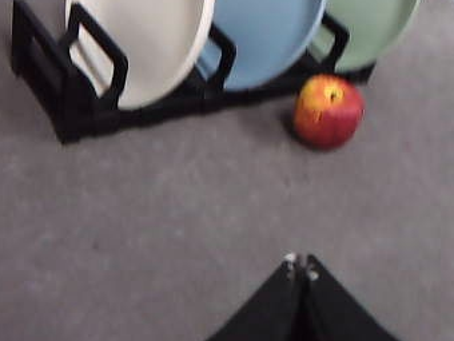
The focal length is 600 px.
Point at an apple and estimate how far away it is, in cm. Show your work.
Location: (327, 111)
Opposite edges: (310, 145), (343, 79)
Span in the image = √((343 − 310)² + (145 − 79)²) = 74 px
True span ≈ 7.7 cm
Depth = focal length × true span / span in the image = 600 × 7.7 / 74 = 62.4 cm
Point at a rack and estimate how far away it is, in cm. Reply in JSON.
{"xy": [79, 112], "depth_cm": 53.6}
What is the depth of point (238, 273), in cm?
48.1
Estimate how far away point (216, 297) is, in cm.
45.9
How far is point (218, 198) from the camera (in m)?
0.54
